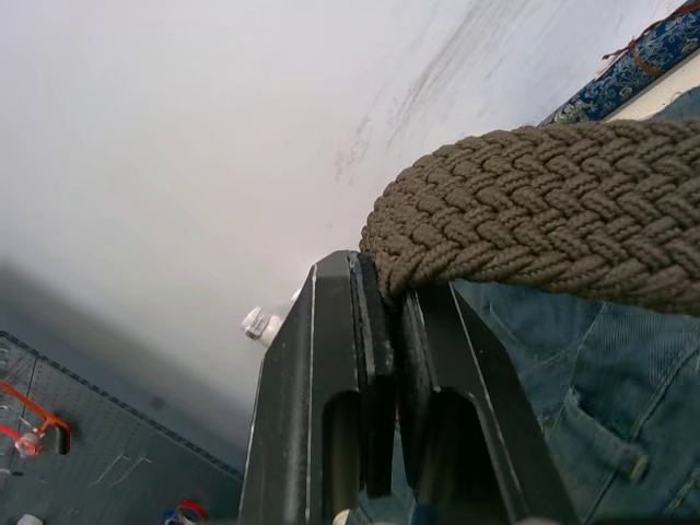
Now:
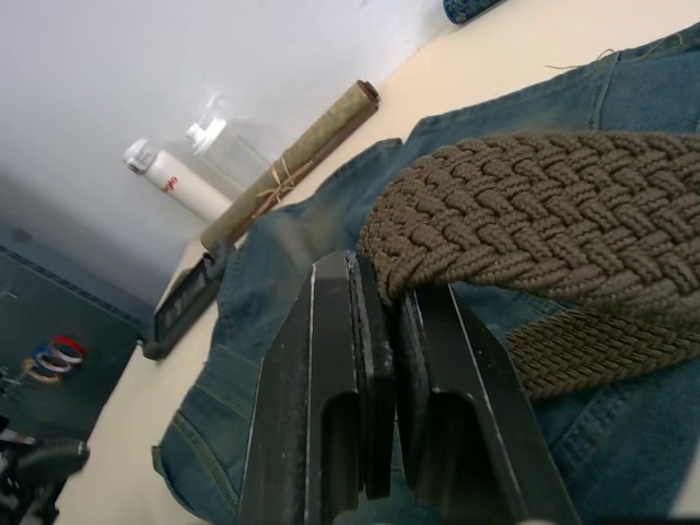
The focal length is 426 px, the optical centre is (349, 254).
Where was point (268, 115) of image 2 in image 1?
hidden
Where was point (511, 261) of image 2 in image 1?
on the gripper
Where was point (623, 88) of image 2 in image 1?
out of view
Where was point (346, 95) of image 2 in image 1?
hidden
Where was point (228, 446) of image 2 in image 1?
out of view
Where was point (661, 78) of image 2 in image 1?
out of view
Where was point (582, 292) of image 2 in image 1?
on the gripper
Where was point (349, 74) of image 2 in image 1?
hidden
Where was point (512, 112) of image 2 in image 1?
hidden
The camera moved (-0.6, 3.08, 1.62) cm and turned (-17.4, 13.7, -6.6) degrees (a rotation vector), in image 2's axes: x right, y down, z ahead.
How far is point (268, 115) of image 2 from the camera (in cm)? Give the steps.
Match in image 1: hidden, so can't triangulate
Estimated depth: about 75.6 cm
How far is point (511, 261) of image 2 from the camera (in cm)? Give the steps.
Match in image 1: it moves with the camera, so can't triangulate
Estimated depth: about 6.2 cm
